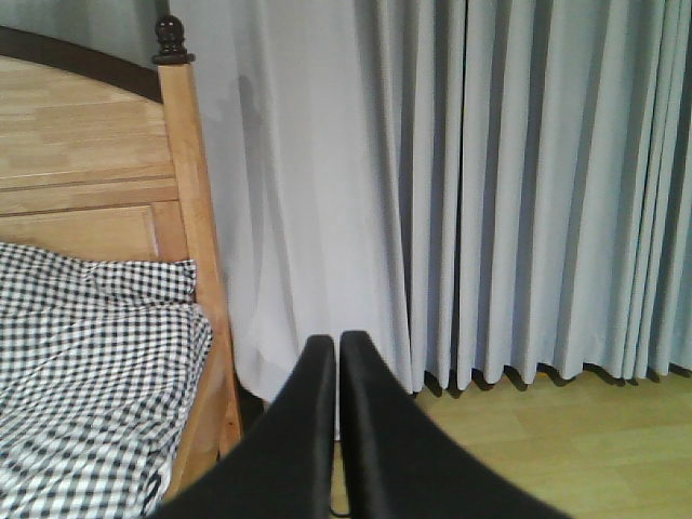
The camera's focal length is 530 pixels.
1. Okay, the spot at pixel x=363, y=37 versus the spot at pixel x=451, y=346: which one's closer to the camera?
The spot at pixel x=363, y=37.
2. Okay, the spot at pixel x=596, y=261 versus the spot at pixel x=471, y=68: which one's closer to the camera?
The spot at pixel x=471, y=68.
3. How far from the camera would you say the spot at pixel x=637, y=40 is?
1.40 m.
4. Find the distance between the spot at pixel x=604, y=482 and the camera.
1.32 m.
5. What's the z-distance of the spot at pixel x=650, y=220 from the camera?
1.51 m.
